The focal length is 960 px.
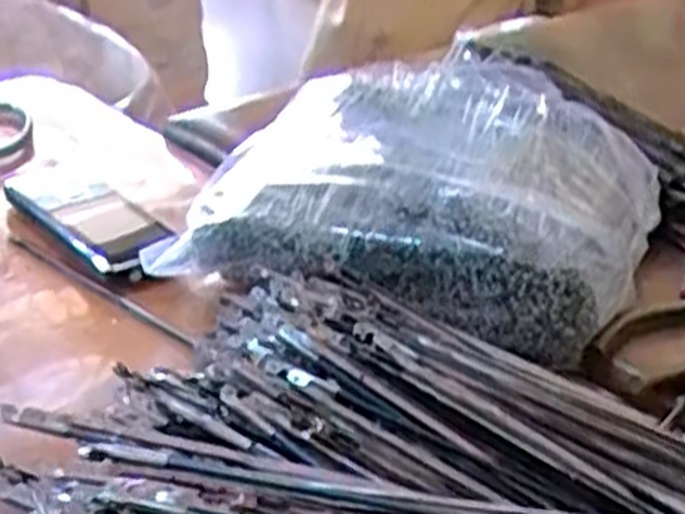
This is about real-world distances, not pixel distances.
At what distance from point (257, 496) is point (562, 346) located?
8.22 inches

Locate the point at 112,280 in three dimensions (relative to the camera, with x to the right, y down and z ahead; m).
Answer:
(-0.119, 0.012, 0.492)

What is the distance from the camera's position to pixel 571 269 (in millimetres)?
455

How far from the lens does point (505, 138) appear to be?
1.806 ft

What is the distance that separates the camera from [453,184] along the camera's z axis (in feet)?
1.571

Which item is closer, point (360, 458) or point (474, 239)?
point (360, 458)

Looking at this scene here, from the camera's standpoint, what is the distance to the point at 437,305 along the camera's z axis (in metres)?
0.479

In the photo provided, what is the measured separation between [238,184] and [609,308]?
0.199 meters

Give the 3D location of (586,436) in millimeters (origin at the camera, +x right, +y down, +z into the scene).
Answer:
(93, 68, 371)

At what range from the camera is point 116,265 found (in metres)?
0.500

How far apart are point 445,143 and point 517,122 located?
0.200 feet

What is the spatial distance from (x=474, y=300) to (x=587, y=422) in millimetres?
108

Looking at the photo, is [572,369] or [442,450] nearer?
[442,450]

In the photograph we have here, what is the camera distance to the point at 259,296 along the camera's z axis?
426mm

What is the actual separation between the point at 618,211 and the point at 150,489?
0.320 metres

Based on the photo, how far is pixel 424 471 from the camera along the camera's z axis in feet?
1.116

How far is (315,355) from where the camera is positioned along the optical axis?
38.0 cm

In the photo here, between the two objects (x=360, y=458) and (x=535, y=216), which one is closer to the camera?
(x=360, y=458)

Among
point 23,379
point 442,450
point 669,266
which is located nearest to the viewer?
point 442,450

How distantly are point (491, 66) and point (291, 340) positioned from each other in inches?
13.25

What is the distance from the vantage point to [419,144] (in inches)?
20.67

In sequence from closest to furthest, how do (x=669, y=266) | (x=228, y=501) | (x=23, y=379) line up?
1. (x=228, y=501)
2. (x=23, y=379)
3. (x=669, y=266)

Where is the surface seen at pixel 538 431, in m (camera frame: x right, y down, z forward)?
(0.074, 0.066, 0.368)
